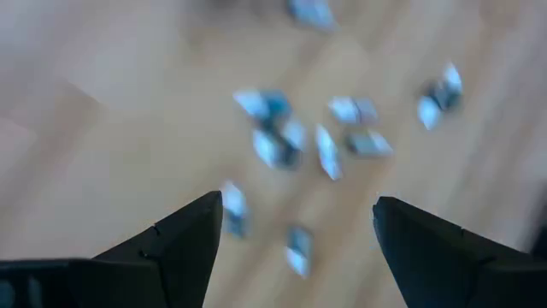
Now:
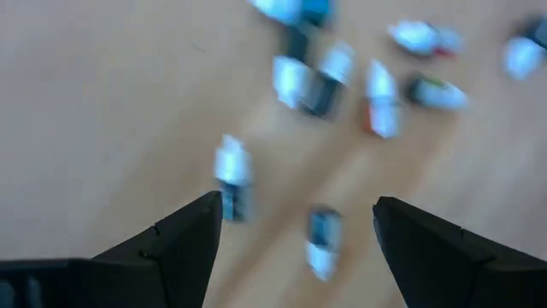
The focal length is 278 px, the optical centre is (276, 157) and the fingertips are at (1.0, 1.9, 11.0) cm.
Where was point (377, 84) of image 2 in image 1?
[323, 142]
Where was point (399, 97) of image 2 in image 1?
[341, 150]
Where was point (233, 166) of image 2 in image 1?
[234, 202]
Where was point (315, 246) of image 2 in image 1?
[293, 254]
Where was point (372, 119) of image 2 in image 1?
[323, 166]
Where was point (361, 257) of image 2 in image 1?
[330, 263]
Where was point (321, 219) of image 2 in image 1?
[295, 234]
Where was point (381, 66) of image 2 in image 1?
[324, 129]
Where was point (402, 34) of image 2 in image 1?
[333, 109]
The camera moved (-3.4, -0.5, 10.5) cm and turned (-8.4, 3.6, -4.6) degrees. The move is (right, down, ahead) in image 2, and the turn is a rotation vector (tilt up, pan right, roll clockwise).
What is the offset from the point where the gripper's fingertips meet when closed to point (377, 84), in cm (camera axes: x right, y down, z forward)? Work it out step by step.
In image 1: (323, 142)
Lens distortion: small
Without the rotation = (323, 142) rotated by (8.4, -3.6, 4.6) degrees = (309, 104)
Disparity in x = 309 - 377 = -68 px
Pixels from centre = 309 - 276 = 33 px
Depth = (focal length × move right - pixels from centre × move ahead) / disparity = (278 × (-3.4) - 33 × 10.5) / (-68) = (-945.2 - 346.5) / (-68) = -1291.7 / (-68) = 19.0 cm
Right of the camera = (x - centre x) × depth / focal length = (377 - 276) × 19.0 / 278 = 6.9 cm
Down from the camera = (y - centre y) × depth / focal length = (84 - 157) × 19.0 / 278 = -5.0 cm
From the fingertips = (right, down, depth) - fingertips = (6.9, -5.0, 19.0) - (1.0, 1.9, 11.0) = (5.9, -6.9, 8.0) cm
Would closing now pinch that exact spot? no
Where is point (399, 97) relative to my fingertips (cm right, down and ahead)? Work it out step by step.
In image 1: (341, 150)
Lens distortion: small
Without the rotation = (341, 150) rotated by (8.4, -3.6, 4.6) degrees = (326, 114)
Disparity in x = 326 - 399 = -73 px
Pixels from centre = 326 - 276 = 50 px
Depth = (focal length × move right - pixels from centre × move ahead) / disparity = (278 × (-3.4) - 50 × 10.5) / (-73) = (-945.2 - 525) / (-73) = -1470.2 / (-73) = 20.1 cm
Right of the camera = (x - centre x) × depth / focal length = (399 - 276) × 20.1 / 278 = 8.9 cm
Down from the camera = (y - centre y) × depth / focal length = (97 - 157) × 20.1 / 278 = -4.3 cm
From the fingertips = (right, down, depth) - fingertips = (8.9, -4.3, 20.1) - (1.0, 1.9, 11.0) = (7.9, -6.2, 9.1) cm
Would closing now pinch that exact spot? no
